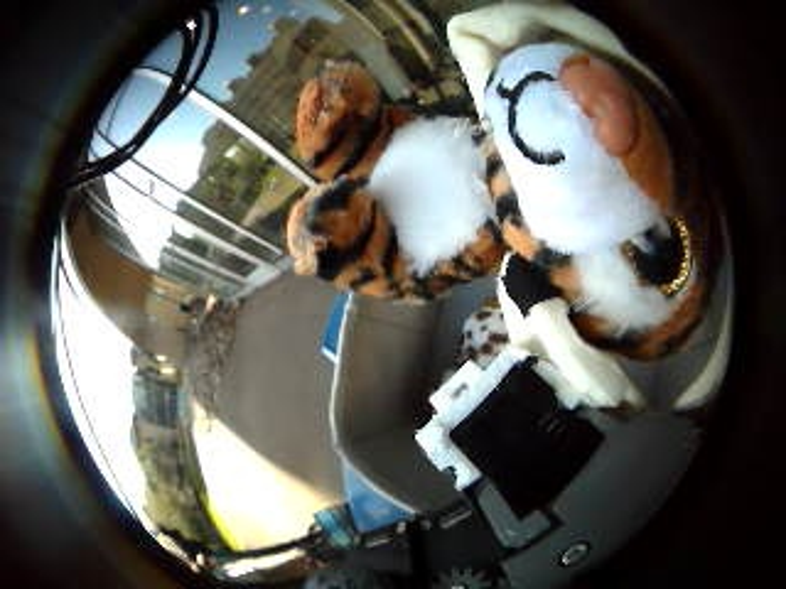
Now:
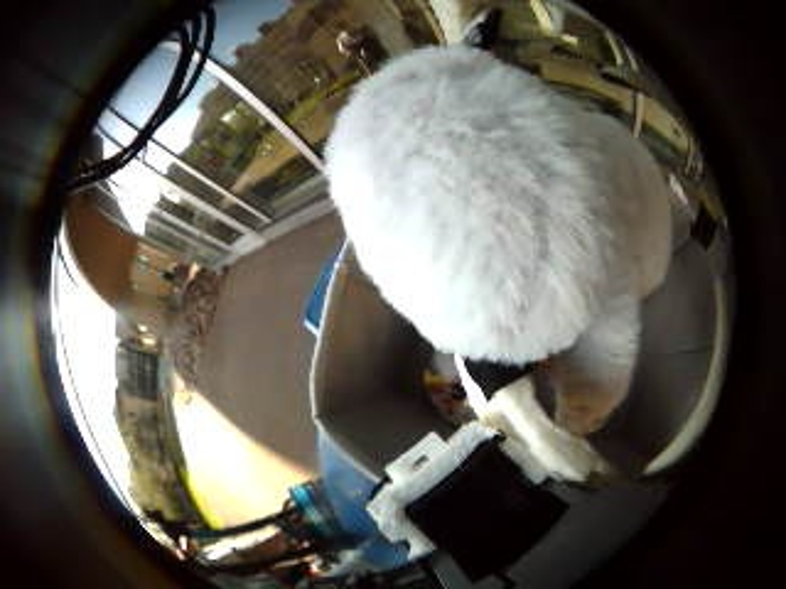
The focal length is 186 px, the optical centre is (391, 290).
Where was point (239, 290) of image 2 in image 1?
[256, 321]
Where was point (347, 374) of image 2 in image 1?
[365, 405]
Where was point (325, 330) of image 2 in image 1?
[341, 367]
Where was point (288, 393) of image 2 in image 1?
[310, 421]
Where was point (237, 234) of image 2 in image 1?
[250, 266]
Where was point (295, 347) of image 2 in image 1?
[315, 376]
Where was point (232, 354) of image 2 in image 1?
[251, 384]
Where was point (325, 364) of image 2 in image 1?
[343, 398]
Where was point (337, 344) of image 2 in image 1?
[354, 379]
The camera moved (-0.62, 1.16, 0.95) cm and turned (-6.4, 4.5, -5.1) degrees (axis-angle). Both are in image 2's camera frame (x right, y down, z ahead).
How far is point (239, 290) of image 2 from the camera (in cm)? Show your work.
Match in image 1: (256, 321)
Lens distortion: too large to triangulate
Depth ≈ 228.9 cm
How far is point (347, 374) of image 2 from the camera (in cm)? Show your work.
Match in image 1: (365, 405)
Lens distortion: too large to triangulate
Depth ≈ 14.2 cm
